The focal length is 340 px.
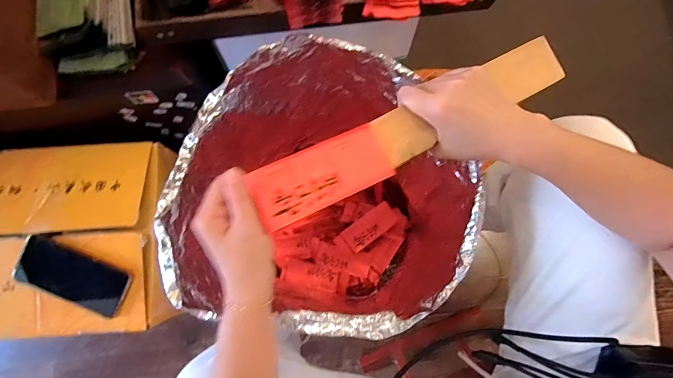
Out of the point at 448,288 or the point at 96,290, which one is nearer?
the point at 448,288

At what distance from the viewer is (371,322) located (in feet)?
1.223

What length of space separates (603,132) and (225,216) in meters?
0.429

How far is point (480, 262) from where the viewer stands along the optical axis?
84.1 cm

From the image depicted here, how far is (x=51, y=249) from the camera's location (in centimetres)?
51.0

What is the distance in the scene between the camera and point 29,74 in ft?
1.463

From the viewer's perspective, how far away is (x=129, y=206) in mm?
531

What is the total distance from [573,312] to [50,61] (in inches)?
29.47

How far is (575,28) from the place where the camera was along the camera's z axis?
1183mm

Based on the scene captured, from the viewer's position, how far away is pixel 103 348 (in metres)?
0.807

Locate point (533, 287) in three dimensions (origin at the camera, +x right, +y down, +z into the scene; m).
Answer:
(0.241, 0.120, 0.413)

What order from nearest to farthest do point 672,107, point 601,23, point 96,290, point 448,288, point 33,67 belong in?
point 448,288, point 33,67, point 96,290, point 672,107, point 601,23

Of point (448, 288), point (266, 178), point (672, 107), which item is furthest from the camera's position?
point (672, 107)

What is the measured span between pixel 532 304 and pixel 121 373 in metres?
0.903

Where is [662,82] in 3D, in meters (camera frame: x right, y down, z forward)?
(0.986, -0.322, 1.022)

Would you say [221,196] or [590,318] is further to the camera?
[590,318]

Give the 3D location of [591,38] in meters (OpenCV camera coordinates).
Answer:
(0.876, -0.517, 1.162)

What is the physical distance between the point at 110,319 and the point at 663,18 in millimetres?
1534

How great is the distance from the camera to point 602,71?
3.812 feet

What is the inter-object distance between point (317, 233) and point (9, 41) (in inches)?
23.00

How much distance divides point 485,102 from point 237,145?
363 millimetres

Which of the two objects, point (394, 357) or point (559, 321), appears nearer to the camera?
point (559, 321)

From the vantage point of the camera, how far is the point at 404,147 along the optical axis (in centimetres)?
31.5
